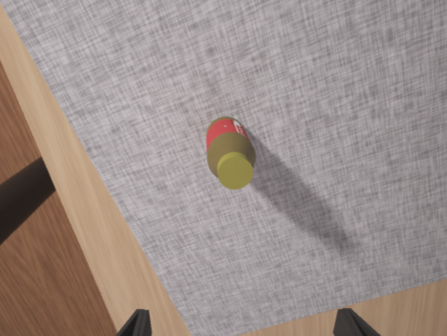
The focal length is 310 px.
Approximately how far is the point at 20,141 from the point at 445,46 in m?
1.11

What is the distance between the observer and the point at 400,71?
0.36 meters

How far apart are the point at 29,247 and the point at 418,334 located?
49.33 inches

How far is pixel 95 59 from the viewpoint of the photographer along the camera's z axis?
0.34m

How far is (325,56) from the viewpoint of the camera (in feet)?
1.16

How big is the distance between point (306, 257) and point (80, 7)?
0.42m

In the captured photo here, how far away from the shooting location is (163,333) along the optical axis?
0.49m

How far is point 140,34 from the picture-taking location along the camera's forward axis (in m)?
0.33

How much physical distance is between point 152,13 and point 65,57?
0.11 metres

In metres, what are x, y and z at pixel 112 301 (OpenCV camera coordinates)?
(-0.177, 0.211, 0.458)

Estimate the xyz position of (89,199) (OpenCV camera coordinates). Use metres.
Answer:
(-0.179, 0.042, 0.394)

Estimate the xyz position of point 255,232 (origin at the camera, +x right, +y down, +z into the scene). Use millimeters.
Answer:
(43, 90, 428)

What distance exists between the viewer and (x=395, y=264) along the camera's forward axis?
1.519 ft

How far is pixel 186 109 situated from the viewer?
36.2cm

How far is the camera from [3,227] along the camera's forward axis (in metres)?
0.53

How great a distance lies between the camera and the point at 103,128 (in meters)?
0.36
